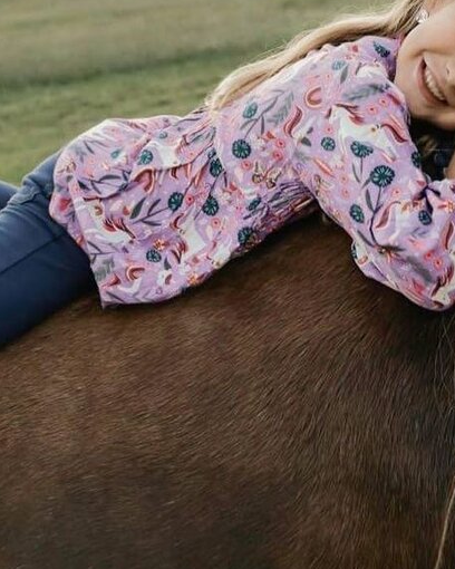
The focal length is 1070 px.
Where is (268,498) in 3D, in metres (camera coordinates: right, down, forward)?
(0.06, 0.31, 1.60)

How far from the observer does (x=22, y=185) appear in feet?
6.61

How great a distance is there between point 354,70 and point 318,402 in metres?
0.55

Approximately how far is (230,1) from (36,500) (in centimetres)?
1813

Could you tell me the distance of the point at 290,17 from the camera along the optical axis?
16.9m

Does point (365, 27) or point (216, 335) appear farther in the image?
point (365, 27)

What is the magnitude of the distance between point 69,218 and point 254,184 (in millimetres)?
336

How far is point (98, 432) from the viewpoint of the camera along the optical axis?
167cm

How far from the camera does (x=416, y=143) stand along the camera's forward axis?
1.87 metres

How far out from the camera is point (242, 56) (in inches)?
595

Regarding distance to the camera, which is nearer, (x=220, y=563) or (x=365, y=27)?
(x=220, y=563)

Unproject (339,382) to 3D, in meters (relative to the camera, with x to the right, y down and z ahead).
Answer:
(0.17, 0.15, 1.63)

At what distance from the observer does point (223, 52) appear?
15.3 m

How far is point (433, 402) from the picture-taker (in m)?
1.62

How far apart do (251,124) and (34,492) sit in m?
0.70

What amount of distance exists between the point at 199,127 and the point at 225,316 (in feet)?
1.33

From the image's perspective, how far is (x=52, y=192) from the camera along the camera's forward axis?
192 cm

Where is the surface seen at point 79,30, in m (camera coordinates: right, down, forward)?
(-2.45, -4.20, 17.47)

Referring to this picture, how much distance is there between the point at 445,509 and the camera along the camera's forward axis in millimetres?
1588

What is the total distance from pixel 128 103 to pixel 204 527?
410 inches

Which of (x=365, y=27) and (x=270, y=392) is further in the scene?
(x=365, y=27)
